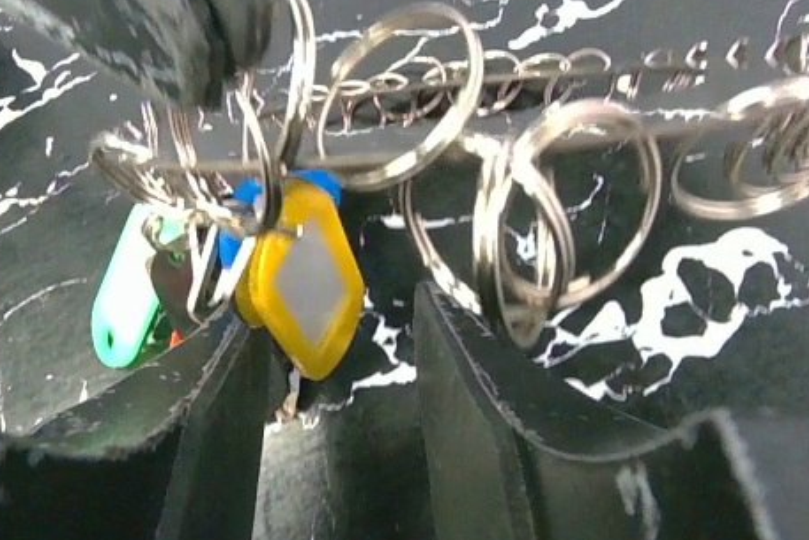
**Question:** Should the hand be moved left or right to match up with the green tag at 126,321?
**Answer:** left

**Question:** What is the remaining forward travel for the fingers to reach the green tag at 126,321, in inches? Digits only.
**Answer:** 0.5

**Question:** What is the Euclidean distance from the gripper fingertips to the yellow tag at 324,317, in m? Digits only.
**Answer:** 0.007

